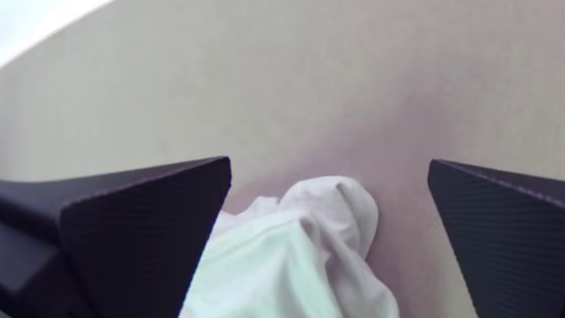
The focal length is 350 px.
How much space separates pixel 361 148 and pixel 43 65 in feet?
1.244

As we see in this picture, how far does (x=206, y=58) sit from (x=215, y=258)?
0.147 m

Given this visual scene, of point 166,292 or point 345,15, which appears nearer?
point 166,292

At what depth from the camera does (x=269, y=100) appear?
0.747ft

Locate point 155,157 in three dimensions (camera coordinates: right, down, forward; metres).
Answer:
(-0.102, 0.003, 0.265)

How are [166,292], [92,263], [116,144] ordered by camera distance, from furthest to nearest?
[116,144], [166,292], [92,263]

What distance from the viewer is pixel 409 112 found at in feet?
0.639

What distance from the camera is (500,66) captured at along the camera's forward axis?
6.80 inches

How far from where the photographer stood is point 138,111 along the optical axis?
10.69 inches

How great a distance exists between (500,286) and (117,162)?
290mm

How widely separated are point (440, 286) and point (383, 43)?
159mm

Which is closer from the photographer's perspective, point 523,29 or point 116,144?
point 523,29

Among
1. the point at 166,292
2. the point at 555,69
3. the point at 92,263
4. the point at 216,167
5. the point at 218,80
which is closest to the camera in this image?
the point at 92,263

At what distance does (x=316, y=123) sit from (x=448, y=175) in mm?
128

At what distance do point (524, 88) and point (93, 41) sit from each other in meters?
0.372

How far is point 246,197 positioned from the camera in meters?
0.235

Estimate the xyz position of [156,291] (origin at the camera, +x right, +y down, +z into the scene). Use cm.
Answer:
(-3.2, 3.5, 7.9)

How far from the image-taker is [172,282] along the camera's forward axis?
0.280ft

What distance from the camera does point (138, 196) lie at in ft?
0.231

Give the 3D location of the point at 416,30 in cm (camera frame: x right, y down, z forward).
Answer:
(8.3, -7.8, 19.1)

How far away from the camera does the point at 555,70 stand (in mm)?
159

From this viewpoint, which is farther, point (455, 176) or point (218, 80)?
point (218, 80)

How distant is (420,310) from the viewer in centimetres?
19.6
